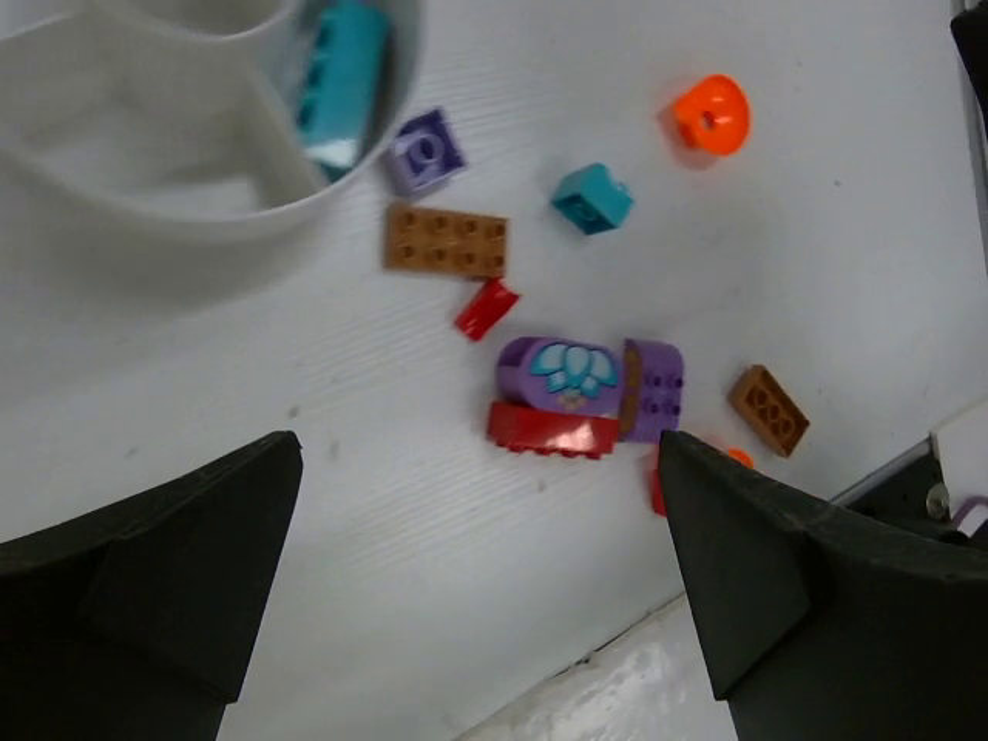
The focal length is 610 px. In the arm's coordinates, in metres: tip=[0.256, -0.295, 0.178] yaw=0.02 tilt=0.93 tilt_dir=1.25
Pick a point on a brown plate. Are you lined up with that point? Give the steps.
Brown plate: pixel (446, 240)
Going straight down, the gripper lands at: (353, 403)
Gap right in the image ≈ 0.046 m
Gap up in the image ≈ 0.081 m
Image right, in the arm's axes = (cos(yaw), sin(yaw)) = (cos(0.02), sin(0.02)) = (1.000, 0.020)
Image up, in the arm's axes = (-sin(yaw), cos(yaw)) = (-0.020, 1.000)
Move = gap right × image right + gap up × image up = 0.046 × (1.000, 0.020) + 0.081 × (-0.020, 1.000) = (0.044, 0.082) m
Target = tip + move = (0.256, -0.295) + (0.044, 0.082) = (0.300, -0.213) m
Distance to move = √(0.044² + 0.082²) = 0.093 m
Lined up (within 0.02 m)? 0.093 ≥ 0.02, so no
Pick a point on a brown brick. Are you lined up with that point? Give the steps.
Brown brick: pixel (769, 409)
Going straight down, the gripper lands at: (353, 403)
Gap right in the image ≈ 0.277 m
Gap up in the image ≈ -0.015 m
Image right, in the arm's axes = (cos(yaw), sin(yaw)) = (cos(0.02), sin(0.02)) = (1.000, 0.020)
Image up, in the arm's axes = (-sin(yaw), cos(yaw)) = (-0.020, 1.000)
Move = gap right × image right + gap up × image up = 0.277 × (1.000, 0.020) + (-0.015) × (-0.020, 1.000) = (0.277, -0.009) m
Target = tip + move = (0.256, -0.295) + (0.277, -0.009) = (0.533, -0.304) m
Distance to move = √(0.277² + (-0.009)²) = 0.277 m
Lined up (within 0.02 m)? 0.277 ≥ 0.02, so no
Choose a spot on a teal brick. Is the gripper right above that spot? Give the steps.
Teal brick: pixel (343, 70)
Going straight down, the gripper lands at: (353, 403)
Gap right in the image ≈ -0.015 m
Gap up in the image ≈ 0.129 m
Image right, in the arm's axes = (cos(yaw), sin(yaw)) = (cos(0.02), sin(0.02)) = (1.000, 0.020)
Image up, in the arm's axes = (-sin(yaw), cos(yaw)) = (-0.020, 1.000)
Move = gap right × image right + gap up × image up = -0.015 × (1.000, 0.020) + 0.129 × (-0.020, 1.000) = (-0.018, 0.129) m
Target = tip + move = (0.256, -0.295) + (-0.018, 0.129) = (0.238, -0.166) m
Distance to move = √((-0.018)² + 0.129²) = 0.130 m
Lined up (within 0.02 m)? 0.130 ≥ 0.02, so no
